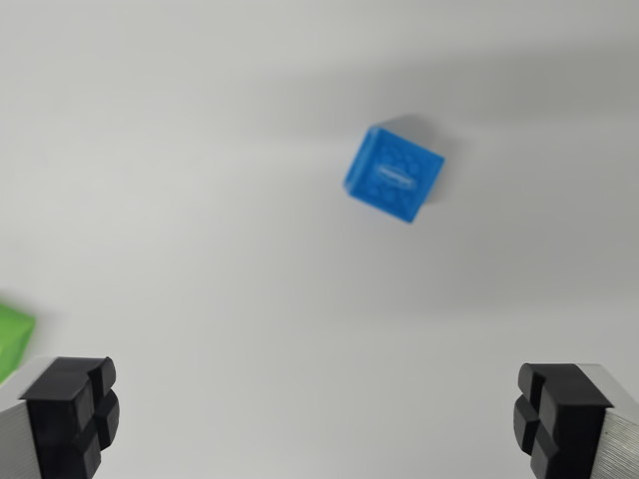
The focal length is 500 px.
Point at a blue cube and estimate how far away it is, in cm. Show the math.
Location: (393, 172)
Opposite edges: (377, 206), (409, 141)
Span in the image = sqrt((409 - 377)^2 + (206 - 141)^2) = 72 px
Physical span ≈ 5.2 cm
Distance from the camera = focal length * physical span / span in the image = 500 * 5.2 / 72 = 36.1 cm
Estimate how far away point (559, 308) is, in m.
0.452
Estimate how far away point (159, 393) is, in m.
0.457
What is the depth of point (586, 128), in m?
0.416
